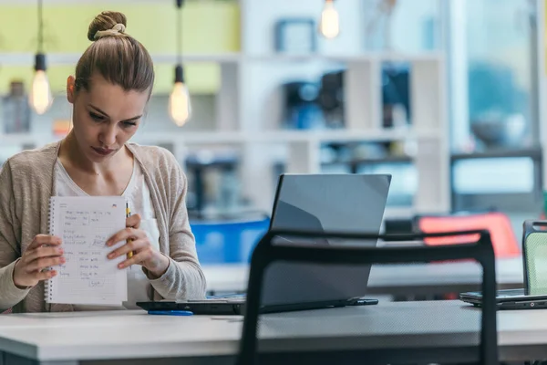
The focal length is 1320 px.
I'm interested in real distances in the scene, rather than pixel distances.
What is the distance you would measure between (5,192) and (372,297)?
0.91 metres

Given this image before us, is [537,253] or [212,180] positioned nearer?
[537,253]

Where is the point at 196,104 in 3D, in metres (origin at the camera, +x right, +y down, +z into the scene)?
(-0.66, -0.67, 11.25)

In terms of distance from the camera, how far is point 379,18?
11281 mm

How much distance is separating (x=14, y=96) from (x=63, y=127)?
1345 mm

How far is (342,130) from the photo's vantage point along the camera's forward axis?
27.9 ft

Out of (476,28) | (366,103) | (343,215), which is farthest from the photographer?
(476,28)

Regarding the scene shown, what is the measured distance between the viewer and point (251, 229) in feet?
17.9

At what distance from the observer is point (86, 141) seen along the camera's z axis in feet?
9.86

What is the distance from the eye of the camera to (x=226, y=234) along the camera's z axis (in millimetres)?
5520

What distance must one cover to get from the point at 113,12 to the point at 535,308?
125 cm

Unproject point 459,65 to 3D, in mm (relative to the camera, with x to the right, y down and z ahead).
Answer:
(1440, -905, 10160)

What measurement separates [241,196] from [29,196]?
19.1 ft

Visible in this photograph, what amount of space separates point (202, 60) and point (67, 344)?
6.00 m

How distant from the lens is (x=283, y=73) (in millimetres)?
10177

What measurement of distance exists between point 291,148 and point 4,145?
1.84 metres

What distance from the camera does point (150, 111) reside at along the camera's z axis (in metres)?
11.2

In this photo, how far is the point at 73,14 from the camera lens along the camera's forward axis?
9.74 meters

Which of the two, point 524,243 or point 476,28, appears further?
point 476,28

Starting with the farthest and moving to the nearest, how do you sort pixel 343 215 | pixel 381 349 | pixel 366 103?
1. pixel 366 103
2. pixel 343 215
3. pixel 381 349

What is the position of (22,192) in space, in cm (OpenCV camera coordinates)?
(-58, 2, 305)

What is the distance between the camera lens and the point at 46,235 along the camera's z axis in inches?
107

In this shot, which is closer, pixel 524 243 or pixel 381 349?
pixel 381 349
